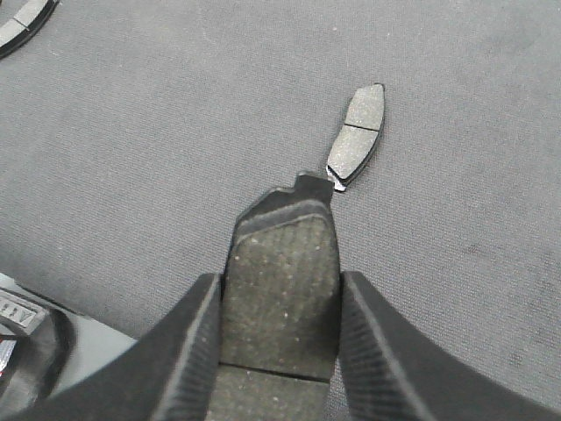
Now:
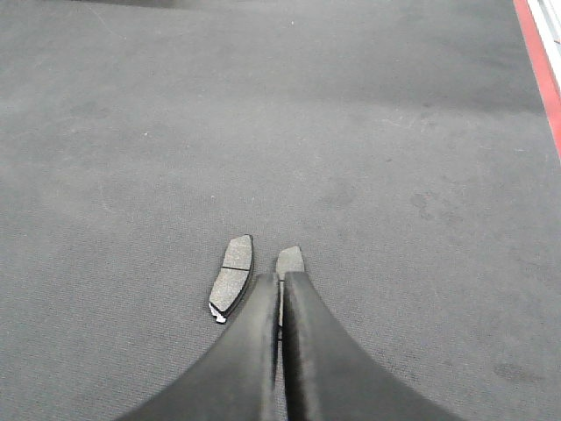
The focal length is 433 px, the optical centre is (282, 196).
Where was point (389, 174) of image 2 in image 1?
out of view
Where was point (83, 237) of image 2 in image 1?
[182, 72]
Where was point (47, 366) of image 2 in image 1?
[150, 214]
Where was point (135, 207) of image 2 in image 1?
[240, 38]
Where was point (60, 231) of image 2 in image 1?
[157, 63]
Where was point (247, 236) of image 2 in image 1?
[379, 85]
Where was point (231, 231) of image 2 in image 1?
[357, 78]
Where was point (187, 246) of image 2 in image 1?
[301, 93]
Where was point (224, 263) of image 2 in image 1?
[347, 119]
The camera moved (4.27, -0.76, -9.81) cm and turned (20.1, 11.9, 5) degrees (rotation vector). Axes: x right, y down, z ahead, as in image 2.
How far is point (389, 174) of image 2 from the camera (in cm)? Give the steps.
Same point in image 1: out of view, so can't triangulate
Depth by eye ≈ 61.1 cm
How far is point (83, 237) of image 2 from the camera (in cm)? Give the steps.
Same point in image 1: (182, 72)
Lens distortion: small
With the camera's turn undone = (182, 72) rotated by (-20.1, -11.9, -5) degrees = (81, 238)
Disparity in x = 81 - 83 = -2 px, too small to triangulate
Depth by eye ≈ 54.5 cm
